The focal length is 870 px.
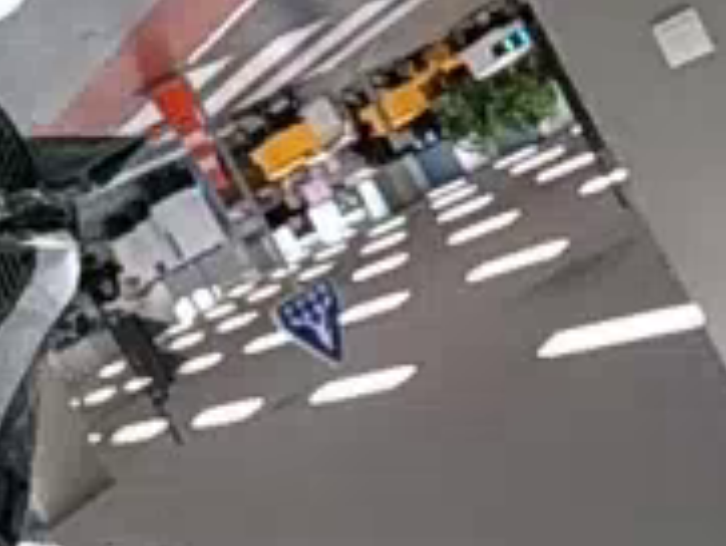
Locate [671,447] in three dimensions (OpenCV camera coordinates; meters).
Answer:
(1.216, 0.686, 3.569)

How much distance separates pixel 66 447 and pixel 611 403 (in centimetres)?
409.2

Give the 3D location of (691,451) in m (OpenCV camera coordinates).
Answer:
(1.267, 0.687, 3.496)

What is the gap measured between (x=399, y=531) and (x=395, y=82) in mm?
5350

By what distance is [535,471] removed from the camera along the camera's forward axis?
3.817 m

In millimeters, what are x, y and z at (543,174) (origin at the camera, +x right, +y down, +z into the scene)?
(1866, -1038, 9151)

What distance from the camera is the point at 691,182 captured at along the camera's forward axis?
94.96 inches

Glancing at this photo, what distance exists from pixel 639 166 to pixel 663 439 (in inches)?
62.26

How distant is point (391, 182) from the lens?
28.262 ft

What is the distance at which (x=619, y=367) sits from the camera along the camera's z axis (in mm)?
4320

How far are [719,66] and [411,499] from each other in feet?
8.330

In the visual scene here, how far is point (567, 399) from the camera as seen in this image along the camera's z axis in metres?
4.288

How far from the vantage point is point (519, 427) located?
426.8cm

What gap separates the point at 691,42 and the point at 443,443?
8.814ft

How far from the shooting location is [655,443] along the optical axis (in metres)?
3.639

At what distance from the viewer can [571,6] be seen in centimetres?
238.5

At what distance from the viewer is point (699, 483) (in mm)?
3268

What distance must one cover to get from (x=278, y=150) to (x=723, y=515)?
516.7cm
